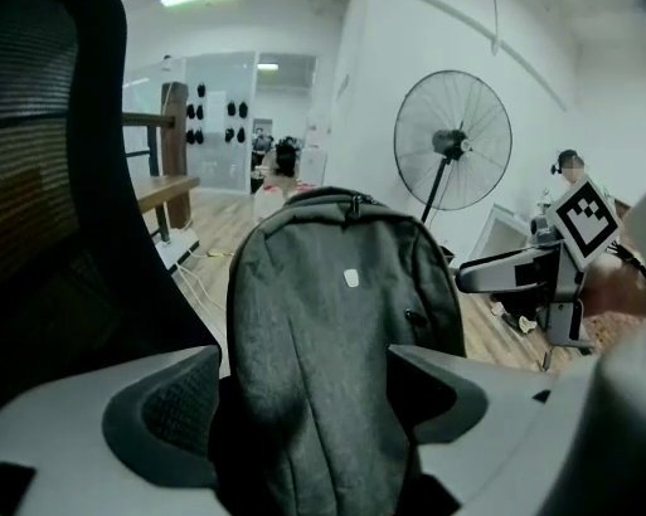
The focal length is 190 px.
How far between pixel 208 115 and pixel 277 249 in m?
3.591

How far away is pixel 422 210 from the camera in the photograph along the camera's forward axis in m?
1.411

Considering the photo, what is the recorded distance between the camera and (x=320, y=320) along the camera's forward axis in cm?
20.2

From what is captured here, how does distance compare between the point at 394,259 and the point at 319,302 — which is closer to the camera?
the point at 319,302

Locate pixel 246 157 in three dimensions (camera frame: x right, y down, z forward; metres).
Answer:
(-1.261, -1.688, 2.801)

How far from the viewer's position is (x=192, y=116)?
7.371 ft

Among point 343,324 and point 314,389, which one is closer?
point 314,389

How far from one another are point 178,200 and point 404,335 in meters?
1.748

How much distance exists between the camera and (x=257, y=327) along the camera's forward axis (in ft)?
0.462

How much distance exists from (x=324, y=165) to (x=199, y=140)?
7.504ft

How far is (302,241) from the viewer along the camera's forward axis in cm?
20.8

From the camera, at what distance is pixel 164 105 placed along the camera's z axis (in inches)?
32.59

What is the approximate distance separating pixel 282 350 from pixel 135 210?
174mm

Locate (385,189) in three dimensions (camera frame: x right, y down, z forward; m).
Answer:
(0.462, -0.496, 1.317)

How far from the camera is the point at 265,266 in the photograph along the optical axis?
0.169m

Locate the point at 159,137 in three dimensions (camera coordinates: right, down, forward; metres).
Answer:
(-1.179, -0.892, 0.957)

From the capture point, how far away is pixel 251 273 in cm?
15.3

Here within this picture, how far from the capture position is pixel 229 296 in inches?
5.66

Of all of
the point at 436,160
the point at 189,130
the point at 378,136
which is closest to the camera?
the point at 436,160

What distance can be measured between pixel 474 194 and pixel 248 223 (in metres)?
2.036

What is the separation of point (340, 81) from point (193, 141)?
8.772ft

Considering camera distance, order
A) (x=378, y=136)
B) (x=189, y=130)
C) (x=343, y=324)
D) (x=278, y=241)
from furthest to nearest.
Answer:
1. (x=189, y=130)
2. (x=378, y=136)
3. (x=343, y=324)
4. (x=278, y=241)

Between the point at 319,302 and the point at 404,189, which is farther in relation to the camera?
the point at 404,189
